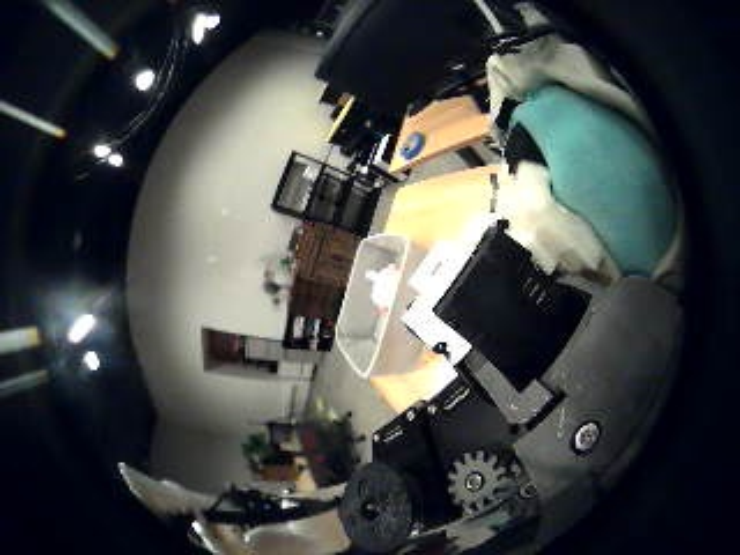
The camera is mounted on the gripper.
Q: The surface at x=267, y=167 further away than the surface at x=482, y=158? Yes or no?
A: yes
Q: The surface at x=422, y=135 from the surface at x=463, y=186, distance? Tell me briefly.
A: Just about 0.27 m.
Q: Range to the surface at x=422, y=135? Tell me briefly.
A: Close to 0.51 m.
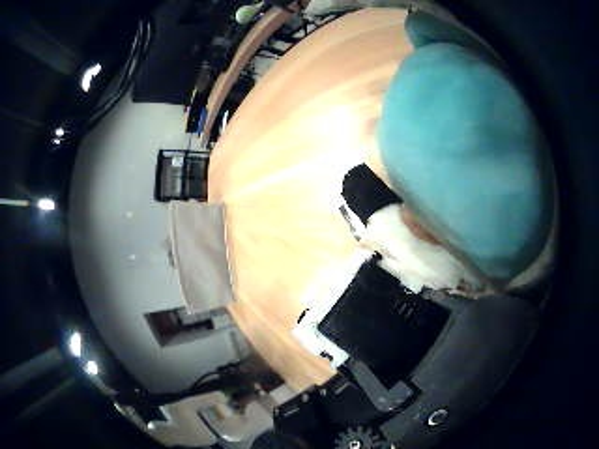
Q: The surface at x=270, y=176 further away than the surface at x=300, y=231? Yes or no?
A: yes
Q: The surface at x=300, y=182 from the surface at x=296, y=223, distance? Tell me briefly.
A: Just about 0.05 m.
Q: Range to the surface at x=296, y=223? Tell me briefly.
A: Close to 0.17 m.
